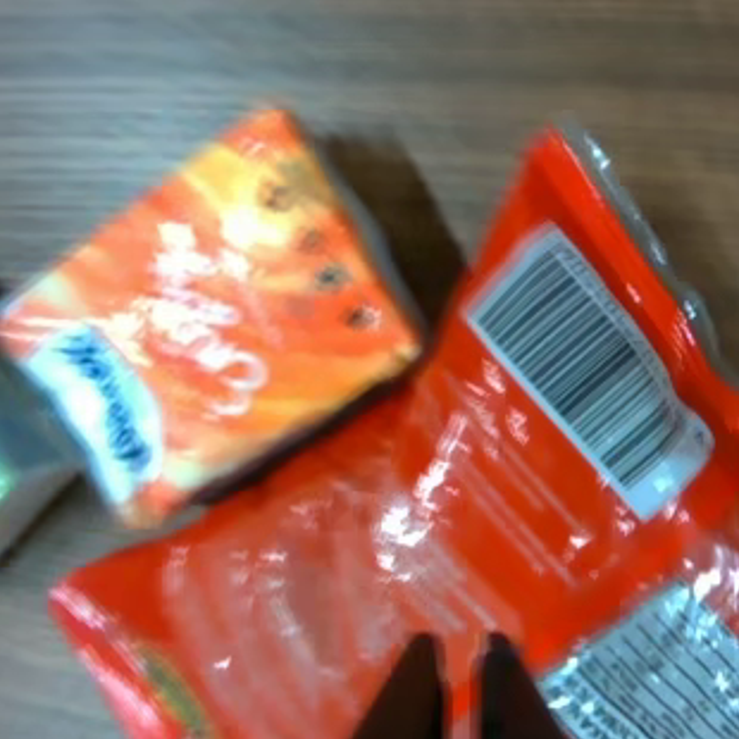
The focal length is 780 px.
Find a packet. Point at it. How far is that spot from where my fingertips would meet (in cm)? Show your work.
Where the fingertips would meet: at (458, 667), depth: about 9.5 cm
Packet: at (215, 323), depth: about 14.0 cm
Forward = object depth - fingertip depth = 14.0 - 9.5 = 4.5 cm
Right of the fingertips: about -4.4 cm
Down from the fingertips: about -4.6 cm
Straight-line distance = sqrt(forward^2 + right^2 + down^2) = sqrt(4.5^2 + (-4.4)^2 + (-4.6)^2) = 7.8 cm
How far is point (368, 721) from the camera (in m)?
0.07
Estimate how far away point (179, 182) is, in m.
0.14
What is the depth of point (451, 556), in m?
0.13
